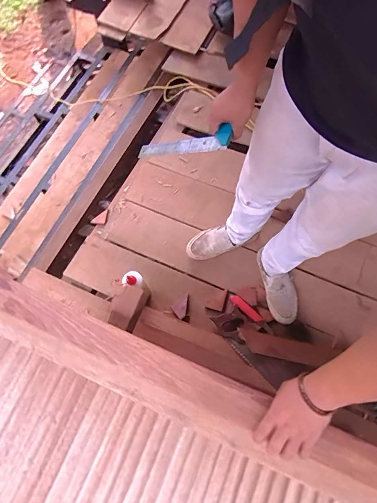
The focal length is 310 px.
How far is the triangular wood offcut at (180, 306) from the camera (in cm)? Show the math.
Endpoints: (182, 297), (182, 320)
Real span: about 8.6 cm
Span in pixels = 320 - 297 = 23 px
Distance from the camera = focal length * real span / span in pixels = 310 * 8.6 / 23 = 115.9 cm
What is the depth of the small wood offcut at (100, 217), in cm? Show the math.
Endpoints: (90, 223), (108, 210)
Real span: about 9.9 cm
Span in pixels = sqrt((108 - 90)^2 + (223 - 210)^2) = 22 px
Distance from the camera = focal length * real span / span in pixels = 310 * 9.9 / 22 = 139.5 cm
